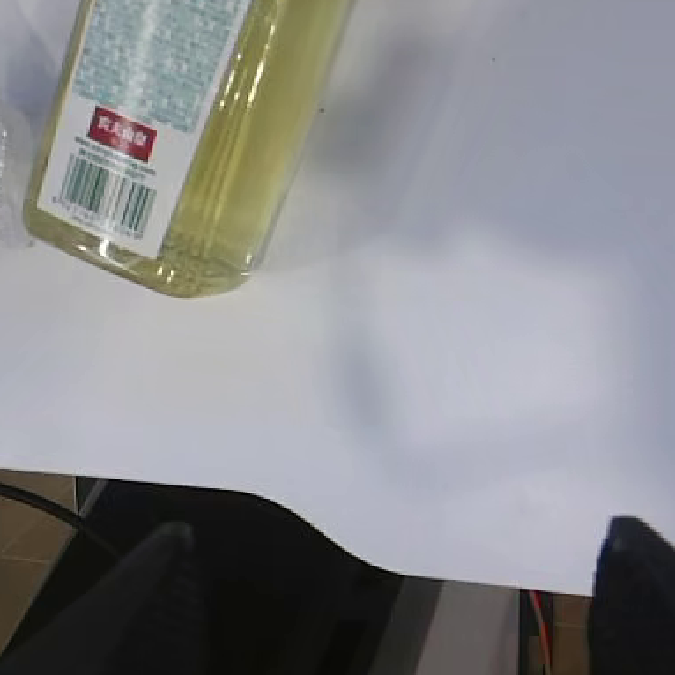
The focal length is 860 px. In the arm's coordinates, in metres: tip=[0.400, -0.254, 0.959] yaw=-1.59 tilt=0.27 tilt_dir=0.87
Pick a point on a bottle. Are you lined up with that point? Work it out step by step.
Bottle: pixel (194, 97)
Going straight down, the gripper lands at: (490, 309)
Gap right in the picture ≈ -0.073 m
Gap up in the picture ≈ 0.064 m
Picture right, in the arm's axes = (cos(yaw), sin(yaw)) = (cos(-1.59), sin(-1.59)) = (-0.019, -1.000)
Picture up, in the arm's axes = (-sin(yaw), cos(yaw)) = (1.000, -0.019)
Move = gap right · picture right + gap up · picture up = -0.073 · (-0.019, -1.000) + 0.064 · (1.000, -0.019) = (0.065, 0.072) m
Goal = tip + move = (0.400, -0.254) + (0.065, 0.072) = (0.465, -0.182) m
Distance to move = √(0.065² + 0.072²) = 0.097 m
Lined up (within 0.02 m)? 0.097 ≥ 0.02, so no
